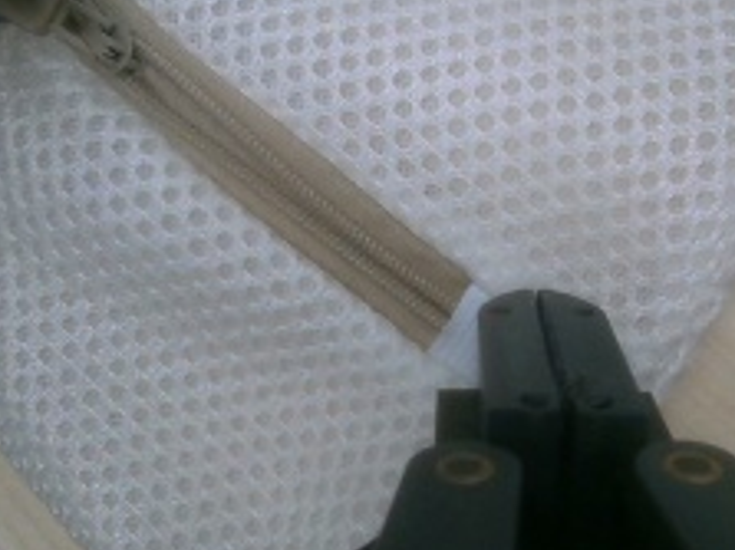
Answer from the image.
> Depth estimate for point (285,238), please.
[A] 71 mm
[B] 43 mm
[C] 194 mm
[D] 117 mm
D
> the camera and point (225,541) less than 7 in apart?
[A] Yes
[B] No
A
